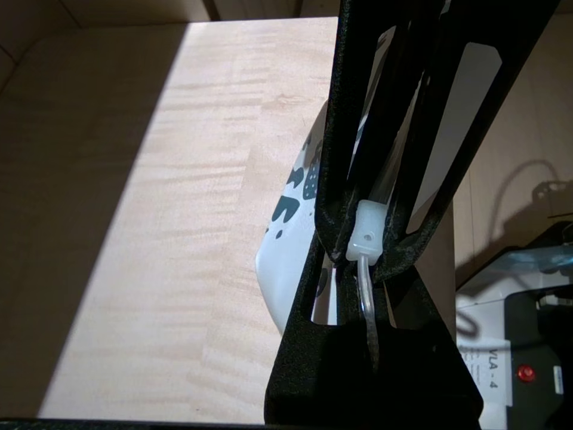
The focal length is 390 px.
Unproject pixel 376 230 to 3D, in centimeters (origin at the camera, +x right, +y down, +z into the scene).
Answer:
(1.9, 0.3, 8.1)

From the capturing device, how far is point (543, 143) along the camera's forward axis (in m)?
1.058

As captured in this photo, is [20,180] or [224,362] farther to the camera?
[20,180]

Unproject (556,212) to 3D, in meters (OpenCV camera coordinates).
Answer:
(0.720, -0.006, 0.969)

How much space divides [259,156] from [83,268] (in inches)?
5.05

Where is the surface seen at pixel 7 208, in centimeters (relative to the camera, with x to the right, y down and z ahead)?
(-19.1, -0.4, 28.0)

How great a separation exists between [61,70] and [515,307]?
0.720 m

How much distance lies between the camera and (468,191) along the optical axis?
3.387ft

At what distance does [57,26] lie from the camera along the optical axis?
0.363m

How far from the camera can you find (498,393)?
58.7 centimetres

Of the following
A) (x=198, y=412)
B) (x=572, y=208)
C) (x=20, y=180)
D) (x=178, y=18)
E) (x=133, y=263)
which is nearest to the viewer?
(x=198, y=412)

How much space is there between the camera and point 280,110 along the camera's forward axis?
0.270m

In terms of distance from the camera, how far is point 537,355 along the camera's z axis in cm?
60.3

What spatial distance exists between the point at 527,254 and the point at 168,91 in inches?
26.90

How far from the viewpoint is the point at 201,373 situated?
0.660 feet

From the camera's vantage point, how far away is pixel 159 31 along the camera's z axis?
338 mm

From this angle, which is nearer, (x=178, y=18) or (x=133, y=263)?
(x=133, y=263)

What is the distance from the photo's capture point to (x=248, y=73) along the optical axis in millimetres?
293

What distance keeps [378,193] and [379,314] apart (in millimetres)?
27

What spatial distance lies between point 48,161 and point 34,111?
2.29 inches

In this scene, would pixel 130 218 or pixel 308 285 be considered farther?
pixel 130 218

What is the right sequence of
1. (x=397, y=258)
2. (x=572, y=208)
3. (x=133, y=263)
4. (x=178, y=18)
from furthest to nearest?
(x=572, y=208) > (x=178, y=18) > (x=133, y=263) > (x=397, y=258)
